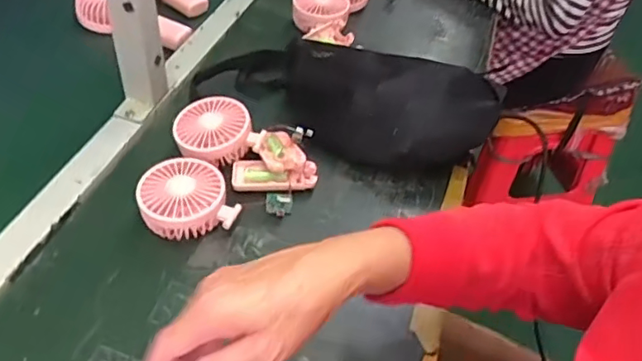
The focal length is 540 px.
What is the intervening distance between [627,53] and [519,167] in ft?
1.018

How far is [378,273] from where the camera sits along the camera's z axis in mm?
342

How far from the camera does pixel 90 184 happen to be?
23.78 inches

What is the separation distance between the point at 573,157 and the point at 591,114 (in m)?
0.130

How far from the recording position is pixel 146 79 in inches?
26.31

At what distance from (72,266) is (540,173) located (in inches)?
40.51

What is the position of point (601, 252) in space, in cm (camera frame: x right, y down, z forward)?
(17.2, 4.4, 33.3)

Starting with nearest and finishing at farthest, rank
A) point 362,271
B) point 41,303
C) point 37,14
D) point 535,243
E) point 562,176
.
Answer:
point 362,271 → point 535,243 → point 41,303 → point 37,14 → point 562,176

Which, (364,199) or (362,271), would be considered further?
(364,199)

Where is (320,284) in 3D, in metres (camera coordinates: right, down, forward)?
(0.000, 0.062, 0.327)

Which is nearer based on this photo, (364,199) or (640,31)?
(364,199)

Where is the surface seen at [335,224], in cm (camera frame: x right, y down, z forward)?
(1.6, 4.8, 59.4)

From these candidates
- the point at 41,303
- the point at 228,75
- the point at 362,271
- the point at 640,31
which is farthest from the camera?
the point at 640,31

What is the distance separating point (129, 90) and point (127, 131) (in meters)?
0.056

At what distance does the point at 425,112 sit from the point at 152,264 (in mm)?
335

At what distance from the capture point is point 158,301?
20.14 inches

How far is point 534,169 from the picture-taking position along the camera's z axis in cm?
122.7

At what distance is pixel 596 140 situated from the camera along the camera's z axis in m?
1.196

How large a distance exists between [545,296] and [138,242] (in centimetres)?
38.7

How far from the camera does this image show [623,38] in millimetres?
1077

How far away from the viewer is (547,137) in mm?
1168

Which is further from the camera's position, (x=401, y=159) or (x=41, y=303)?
(x=401, y=159)

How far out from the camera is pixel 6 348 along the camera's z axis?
0.464 metres
